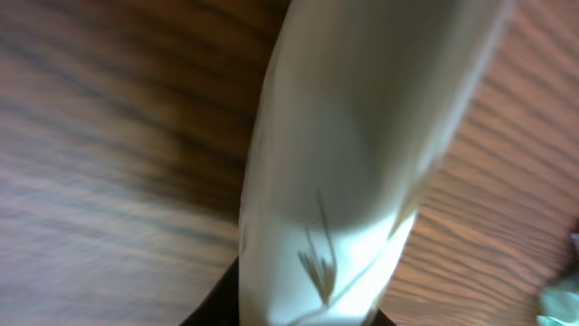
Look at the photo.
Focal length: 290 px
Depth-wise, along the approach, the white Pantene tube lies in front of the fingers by 0.011 m.
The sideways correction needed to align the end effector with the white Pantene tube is 0.024 m to the right.
